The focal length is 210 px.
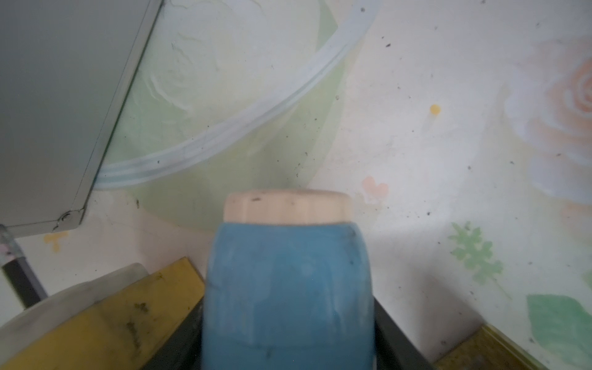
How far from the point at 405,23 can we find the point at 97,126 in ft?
0.740

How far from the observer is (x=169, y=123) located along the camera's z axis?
0.159 m

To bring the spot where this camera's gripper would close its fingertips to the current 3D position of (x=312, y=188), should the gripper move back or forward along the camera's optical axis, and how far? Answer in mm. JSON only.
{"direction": "forward", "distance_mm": 45}

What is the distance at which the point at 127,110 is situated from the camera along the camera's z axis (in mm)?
164

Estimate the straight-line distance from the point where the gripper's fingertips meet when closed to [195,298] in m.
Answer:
0.071

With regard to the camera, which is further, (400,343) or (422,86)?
(422,86)

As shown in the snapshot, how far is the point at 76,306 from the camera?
3.21 inches

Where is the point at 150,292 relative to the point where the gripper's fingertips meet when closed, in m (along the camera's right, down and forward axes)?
(-0.072, 0.005, 0.013)

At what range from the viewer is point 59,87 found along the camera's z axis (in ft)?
0.406

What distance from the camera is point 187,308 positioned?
0.120 meters

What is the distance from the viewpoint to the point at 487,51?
129 millimetres

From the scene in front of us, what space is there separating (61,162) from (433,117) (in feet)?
0.805

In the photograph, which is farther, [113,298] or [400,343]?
[113,298]

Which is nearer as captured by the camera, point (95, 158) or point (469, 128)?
point (469, 128)

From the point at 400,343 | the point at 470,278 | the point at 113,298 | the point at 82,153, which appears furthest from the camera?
the point at 82,153

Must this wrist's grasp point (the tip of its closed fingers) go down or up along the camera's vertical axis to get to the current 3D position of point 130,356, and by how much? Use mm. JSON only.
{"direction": "down", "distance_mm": 17}

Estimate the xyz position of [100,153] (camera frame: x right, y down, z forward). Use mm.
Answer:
(-145, -18, 160)

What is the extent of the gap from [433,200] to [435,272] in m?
0.041

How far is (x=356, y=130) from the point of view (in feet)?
0.453

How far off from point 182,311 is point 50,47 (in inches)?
6.12

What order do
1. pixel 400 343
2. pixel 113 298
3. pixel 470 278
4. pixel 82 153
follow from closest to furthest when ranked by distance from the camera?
pixel 400 343
pixel 113 298
pixel 470 278
pixel 82 153

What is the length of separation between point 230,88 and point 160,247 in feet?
0.401

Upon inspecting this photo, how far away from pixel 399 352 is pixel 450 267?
0.094 metres

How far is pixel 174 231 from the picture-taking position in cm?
15.3

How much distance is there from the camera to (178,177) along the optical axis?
15.5cm

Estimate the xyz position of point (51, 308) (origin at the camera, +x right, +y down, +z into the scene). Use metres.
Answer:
(-0.089, 0.046, 0.078)

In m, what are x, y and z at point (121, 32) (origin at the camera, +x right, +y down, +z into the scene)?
(-0.117, -0.096, 0.144)
